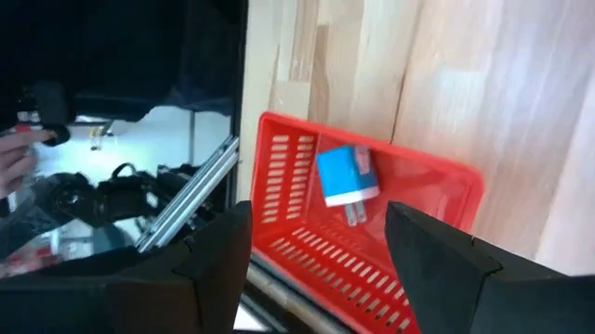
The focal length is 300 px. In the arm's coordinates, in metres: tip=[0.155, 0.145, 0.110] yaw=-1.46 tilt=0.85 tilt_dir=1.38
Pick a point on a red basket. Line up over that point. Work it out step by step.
Red basket: at (289, 159)
Spot straight below the gripper: (450, 179)
Gap right in the image ~ -0.113 m
Gap up in the image ~ 0.006 m
Image right, in the arm's axes = (cos(yaw), sin(yaw)) = (cos(-1.46), sin(-1.46)) = (0.111, -0.994)
Image up, in the arm's axes = (-sin(yaw), cos(yaw)) = (0.994, 0.111)
Move = gap right * image right + gap up * image up = -0.113 * (0.111, -0.994) + 0.006 * (0.994, 0.111) = (-0.007, 0.113) m
Target = tip + move = (0.155, 0.145) + (-0.007, 0.113) = (0.148, 0.258) m
Distance to move = sqrt((-0.007)**2 + 0.113**2) = 0.113 m
Lined up before the move (within 0.02 m)? 0.113 >= 0.02, so no
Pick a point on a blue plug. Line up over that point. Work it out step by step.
Blue plug: at (344, 176)
Spot straight below the gripper: (450, 179)
Gap right in the image ~ -0.053 m
Gap up in the image ~ 0.000 m
Image right, in the arm's axes = (cos(yaw), sin(yaw)) = (cos(-1.46), sin(-1.46)) = (0.111, -0.994)
Image up, in the arm's axes = (-sin(yaw), cos(yaw)) = (0.994, 0.111)
Move = gap right * image right + gap up * image up = -0.053 * (0.111, -0.994) + 0.000 * (0.994, 0.111) = (-0.006, 0.053) m
Target = tip + move = (0.155, 0.145) + (-0.006, 0.053) = (0.149, 0.198) m
Distance to move = sqrt((-0.006)**2 + 0.053**2) = 0.053 m
Lined up before the move (within 0.02 m)? 0.053 >= 0.02, so no
